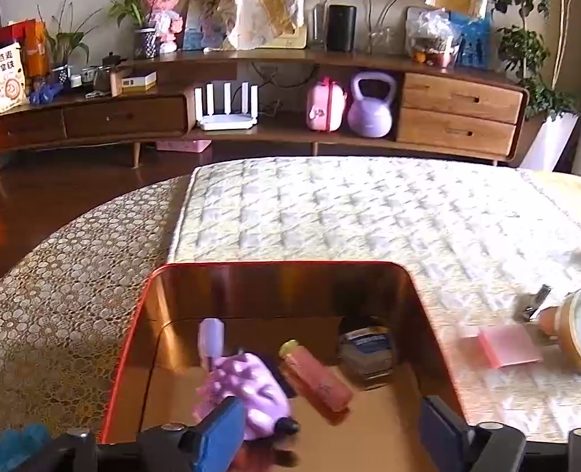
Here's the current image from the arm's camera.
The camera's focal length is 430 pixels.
Query: Estimate how far the point at (x=447, y=22) lies from the point at (x=497, y=326) in the physical scene.
(A) 3.56 m
(B) 0.34 m
(C) 1.63 m
(D) 0.75 m
Result: (C)
Query: Determine whether the point at (x=367, y=116) or the point at (x=508, y=464) is closer to the camera.
(A) the point at (x=367, y=116)
(B) the point at (x=508, y=464)
Result: (B)
Query: How far does the point at (x=497, y=326) lie from the point of view of this shot?
(A) 0.53 m
(B) 0.33 m
Result: (B)
